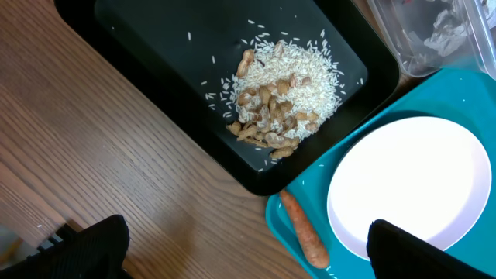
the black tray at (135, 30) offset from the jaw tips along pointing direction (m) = 0.198
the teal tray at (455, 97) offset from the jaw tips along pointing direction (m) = 0.196
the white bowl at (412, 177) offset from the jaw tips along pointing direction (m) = 0.178
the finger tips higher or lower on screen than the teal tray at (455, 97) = lower
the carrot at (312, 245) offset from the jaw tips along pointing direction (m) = 0.138
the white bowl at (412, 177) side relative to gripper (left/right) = right
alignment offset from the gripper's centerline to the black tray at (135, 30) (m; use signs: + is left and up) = (0.112, 0.060)
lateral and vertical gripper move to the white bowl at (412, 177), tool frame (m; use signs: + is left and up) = (-0.196, -0.099)
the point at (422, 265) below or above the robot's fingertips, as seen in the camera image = below
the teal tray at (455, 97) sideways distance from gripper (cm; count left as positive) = -22.7
